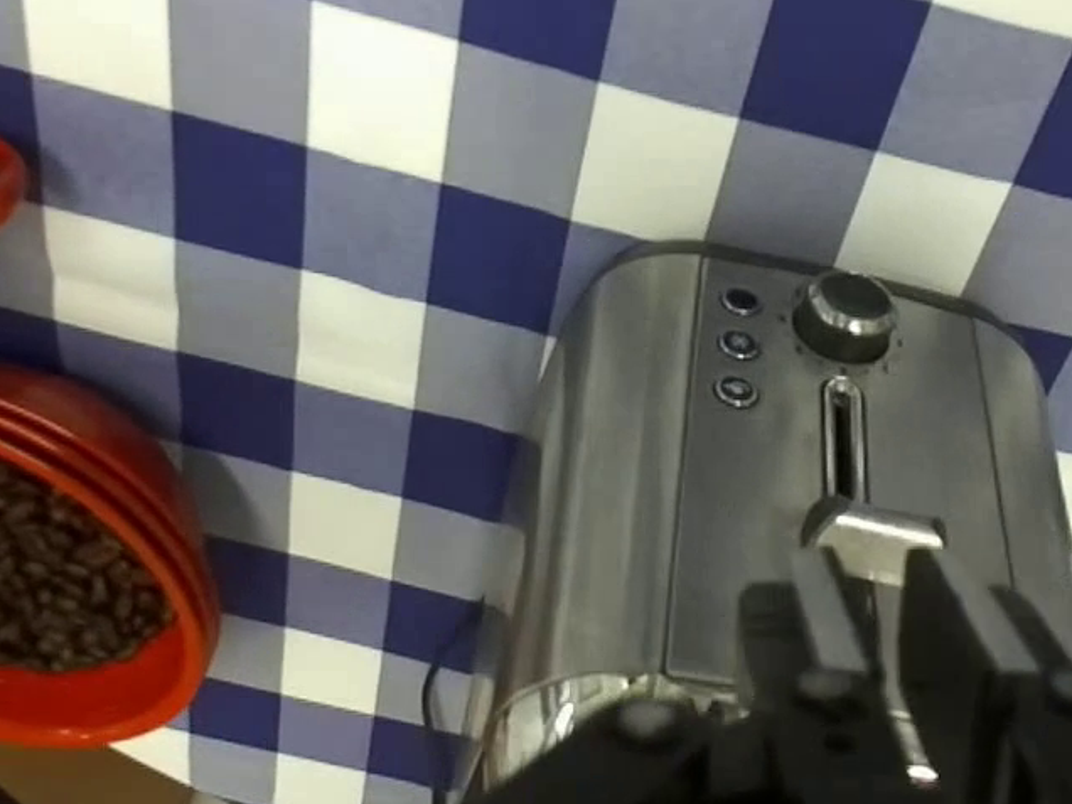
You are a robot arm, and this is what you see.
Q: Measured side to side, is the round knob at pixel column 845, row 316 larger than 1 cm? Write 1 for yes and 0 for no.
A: 1
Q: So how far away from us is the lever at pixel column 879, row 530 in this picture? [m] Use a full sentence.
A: The lever at pixel column 879, row 530 is at a depth of 0.277 m.
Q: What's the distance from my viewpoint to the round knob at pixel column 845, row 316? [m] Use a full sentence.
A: The round knob at pixel column 845, row 316 appears at a camera distance of 0.330 m.
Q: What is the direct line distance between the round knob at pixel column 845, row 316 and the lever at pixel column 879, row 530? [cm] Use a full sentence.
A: The distance from the round knob at pixel column 845, row 316 to the lever at pixel column 879, row 530 is 7.7 cm.
